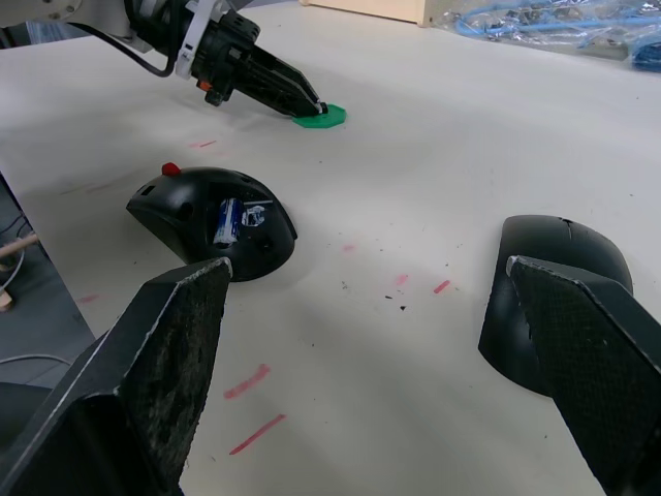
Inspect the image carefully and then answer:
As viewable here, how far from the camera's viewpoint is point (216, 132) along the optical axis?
33.2 cm

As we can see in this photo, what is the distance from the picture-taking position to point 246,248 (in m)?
0.20

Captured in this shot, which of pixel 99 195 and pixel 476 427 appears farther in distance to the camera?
pixel 99 195

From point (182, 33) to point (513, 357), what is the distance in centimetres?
29.2

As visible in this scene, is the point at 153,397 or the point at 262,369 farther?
the point at 262,369

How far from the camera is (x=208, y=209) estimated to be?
20.9 centimetres

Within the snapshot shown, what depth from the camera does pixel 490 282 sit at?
0.19 meters

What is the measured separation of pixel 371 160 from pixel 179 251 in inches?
5.81

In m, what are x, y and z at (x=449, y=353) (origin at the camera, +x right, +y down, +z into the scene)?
(0.048, 0.044, 0.162)

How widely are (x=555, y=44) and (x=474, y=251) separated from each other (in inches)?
17.05

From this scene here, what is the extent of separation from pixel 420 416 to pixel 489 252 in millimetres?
103

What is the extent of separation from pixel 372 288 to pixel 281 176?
0.391 ft

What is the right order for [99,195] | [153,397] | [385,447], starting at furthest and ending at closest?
[99,195]
[385,447]
[153,397]

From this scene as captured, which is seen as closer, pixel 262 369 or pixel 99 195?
pixel 262 369

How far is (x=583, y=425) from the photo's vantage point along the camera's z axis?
74 millimetres

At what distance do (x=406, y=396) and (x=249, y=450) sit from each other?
5.8 cm

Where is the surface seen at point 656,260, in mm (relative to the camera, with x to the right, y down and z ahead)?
(165, 8, 201)

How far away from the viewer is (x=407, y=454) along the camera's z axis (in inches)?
5.15

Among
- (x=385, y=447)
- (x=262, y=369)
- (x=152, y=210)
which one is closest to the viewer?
(x=385, y=447)

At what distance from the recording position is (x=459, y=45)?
52.8cm

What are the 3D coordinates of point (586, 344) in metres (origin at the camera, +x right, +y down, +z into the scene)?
(0.047, 0.018, 0.073)

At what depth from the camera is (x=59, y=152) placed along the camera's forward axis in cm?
31.5

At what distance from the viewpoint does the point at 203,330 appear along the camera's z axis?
8.2 cm
